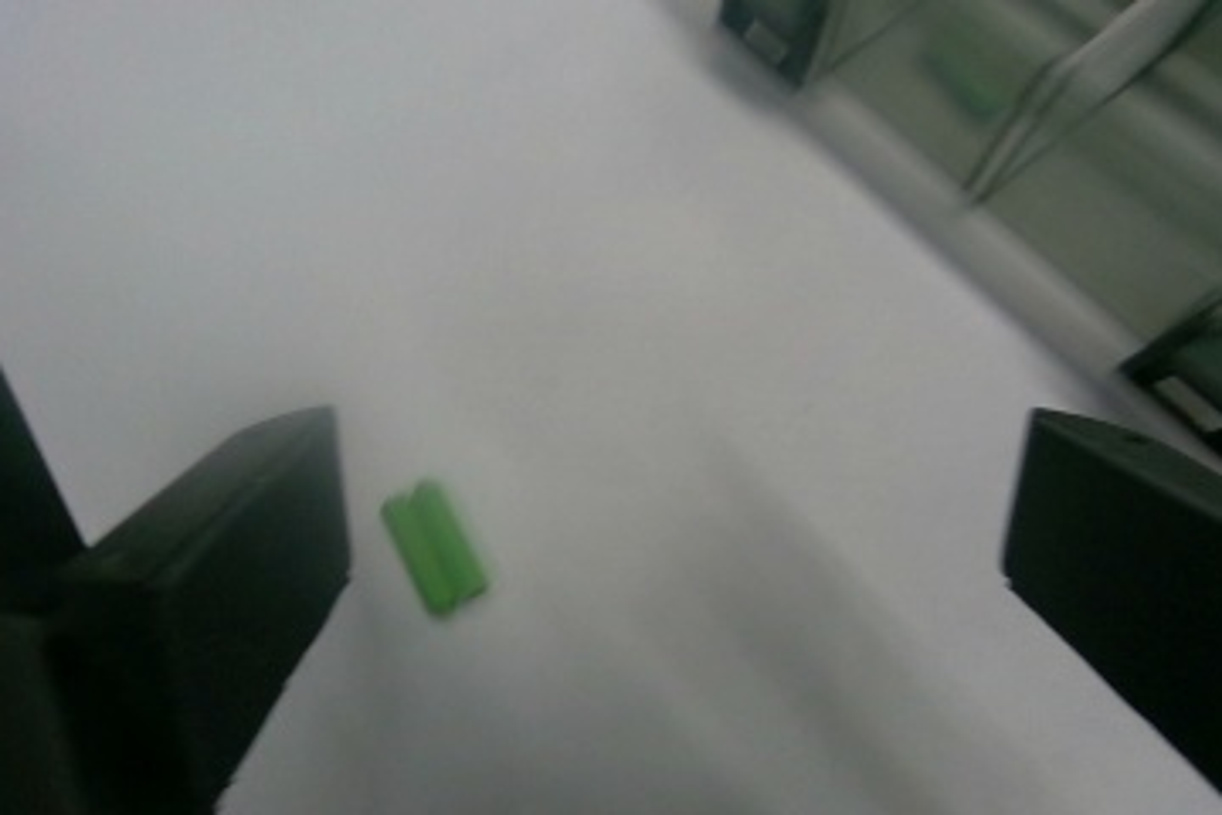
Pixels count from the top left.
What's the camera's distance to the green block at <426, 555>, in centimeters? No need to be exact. about 15 cm
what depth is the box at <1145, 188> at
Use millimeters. about 162 mm
